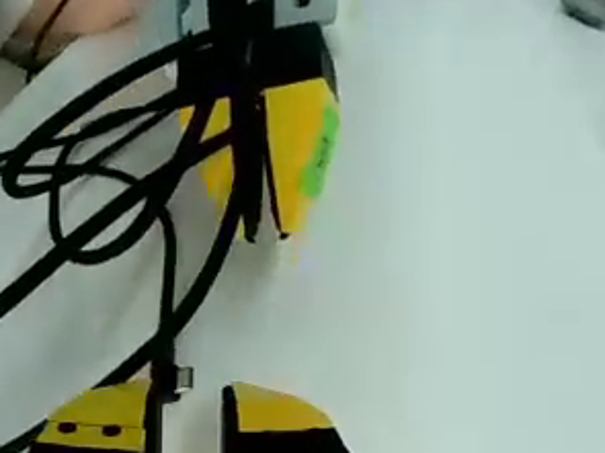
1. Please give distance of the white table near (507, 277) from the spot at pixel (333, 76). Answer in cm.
About 11.0 centimetres.
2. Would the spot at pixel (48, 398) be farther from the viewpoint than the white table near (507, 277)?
Nope.
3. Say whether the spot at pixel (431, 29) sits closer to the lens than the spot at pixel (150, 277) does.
Nope.
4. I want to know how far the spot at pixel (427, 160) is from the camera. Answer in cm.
About 21.4 centimetres.
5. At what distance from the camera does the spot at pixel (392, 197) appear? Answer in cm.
About 19.7 centimetres.
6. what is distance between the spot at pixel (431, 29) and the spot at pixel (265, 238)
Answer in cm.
About 24.3 centimetres.
